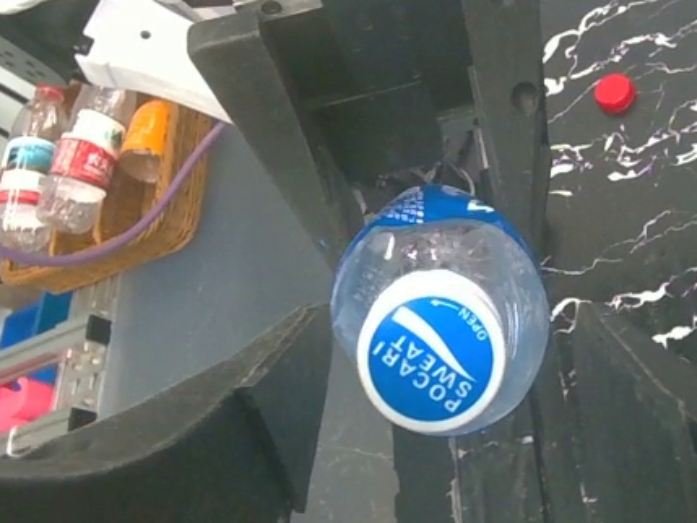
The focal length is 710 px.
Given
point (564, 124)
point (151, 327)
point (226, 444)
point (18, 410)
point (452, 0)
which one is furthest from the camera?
point (18, 410)

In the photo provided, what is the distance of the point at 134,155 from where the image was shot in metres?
0.84

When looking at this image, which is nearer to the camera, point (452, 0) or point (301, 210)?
point (452, 0)

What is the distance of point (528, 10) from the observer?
187mm

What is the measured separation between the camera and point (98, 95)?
83.6 cm

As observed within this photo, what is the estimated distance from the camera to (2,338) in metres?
2.36

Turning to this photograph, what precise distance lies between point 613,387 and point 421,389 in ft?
0.15

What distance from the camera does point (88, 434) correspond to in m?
0.09

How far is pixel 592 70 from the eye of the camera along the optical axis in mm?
584

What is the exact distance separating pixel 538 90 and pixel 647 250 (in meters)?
0.34

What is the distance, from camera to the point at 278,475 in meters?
0.11

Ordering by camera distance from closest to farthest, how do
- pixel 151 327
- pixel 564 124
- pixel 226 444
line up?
pixel 226 444 → pixel 564 124 → pixel 151 327

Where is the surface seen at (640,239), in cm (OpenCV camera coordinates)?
(21.8, -1.6, 50.0)

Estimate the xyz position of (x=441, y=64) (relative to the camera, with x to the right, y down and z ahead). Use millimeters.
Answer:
(30, -63, 220)

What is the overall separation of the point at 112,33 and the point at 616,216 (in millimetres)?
383

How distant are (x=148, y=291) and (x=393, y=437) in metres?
0.40

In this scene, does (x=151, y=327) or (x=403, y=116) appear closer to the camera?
(x=403, y=116)

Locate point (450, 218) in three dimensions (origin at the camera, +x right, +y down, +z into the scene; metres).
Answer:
(0.027, -0.011, 0.180)

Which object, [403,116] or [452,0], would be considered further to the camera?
[403,116]

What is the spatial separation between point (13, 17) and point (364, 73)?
351mm

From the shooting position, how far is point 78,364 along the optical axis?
0.87m

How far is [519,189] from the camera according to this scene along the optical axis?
212 millimetres

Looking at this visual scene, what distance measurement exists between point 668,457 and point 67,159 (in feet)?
2.70
